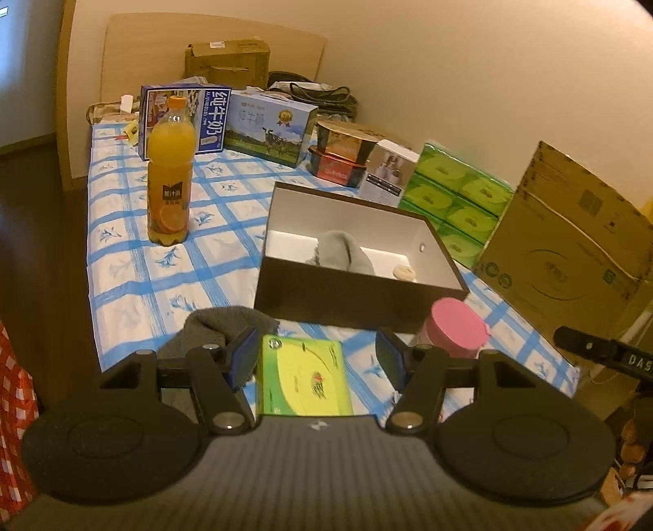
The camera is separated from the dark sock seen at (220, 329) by 0.38 metres.
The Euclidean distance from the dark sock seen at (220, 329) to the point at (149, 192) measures 0.29 metres.
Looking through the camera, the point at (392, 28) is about 1.26 metres away.
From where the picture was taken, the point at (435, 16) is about 1.05 metres away.
